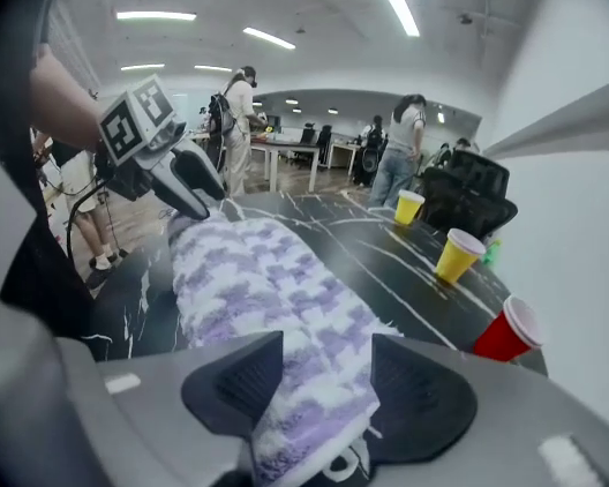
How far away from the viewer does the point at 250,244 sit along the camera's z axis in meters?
0.290

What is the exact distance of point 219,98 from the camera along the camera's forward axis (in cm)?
136.2

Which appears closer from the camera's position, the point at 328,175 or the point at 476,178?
the point at 476,178

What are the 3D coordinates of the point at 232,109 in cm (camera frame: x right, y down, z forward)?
(-75.8, -134.6, 145.5)

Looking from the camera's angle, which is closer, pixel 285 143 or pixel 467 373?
pixel 467 373

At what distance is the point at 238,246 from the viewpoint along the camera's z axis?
201 millimetres

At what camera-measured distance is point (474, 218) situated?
0.562 meters

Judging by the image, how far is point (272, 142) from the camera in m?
1.687

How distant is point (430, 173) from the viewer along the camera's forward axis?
2.374ft

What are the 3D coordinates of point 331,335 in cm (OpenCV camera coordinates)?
(2.7, 9.8, 16.8)

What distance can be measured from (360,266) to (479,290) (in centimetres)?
26.0

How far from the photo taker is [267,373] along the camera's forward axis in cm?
8.9

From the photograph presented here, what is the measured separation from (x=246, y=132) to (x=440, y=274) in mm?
2072

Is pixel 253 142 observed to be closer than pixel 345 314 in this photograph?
No

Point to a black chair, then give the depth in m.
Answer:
(465, 195), 0.573 m

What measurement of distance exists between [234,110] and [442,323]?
2.150 meters

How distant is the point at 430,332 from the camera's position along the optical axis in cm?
17.6

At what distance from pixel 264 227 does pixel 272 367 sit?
0.866 ft
